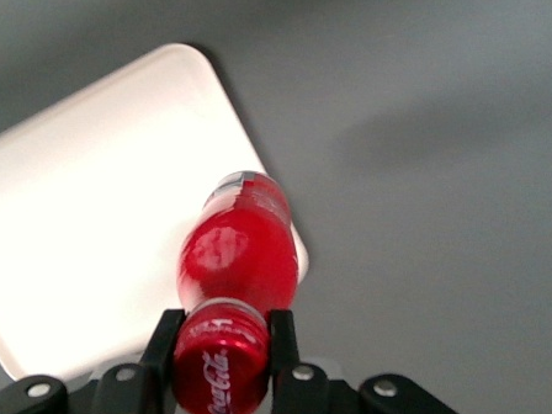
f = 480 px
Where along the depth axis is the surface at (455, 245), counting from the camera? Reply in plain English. In this image, the depth of the surface at (455, 245) is roughly 46.4 centimetres.
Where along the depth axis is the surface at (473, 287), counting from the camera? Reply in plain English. In this image, the depth of the surface at (473, 287) is roughly 47.5 centimetres.
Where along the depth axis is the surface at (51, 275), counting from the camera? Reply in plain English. In this image, the depth of the surface at (51, 275) is roughly 49.4 centimetres.
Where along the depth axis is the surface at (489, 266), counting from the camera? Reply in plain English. In this image, the depth of the surface at (489, 266) is roughly 46.8 centimetres.
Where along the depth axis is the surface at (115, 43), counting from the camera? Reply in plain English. In this image, the depth of the surface at (115, 43) is roughly 42.4 centimetres.
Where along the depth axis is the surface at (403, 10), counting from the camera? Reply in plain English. In this image, the depth of the surface at (403, 10) is roughly 40.5 centimetres.
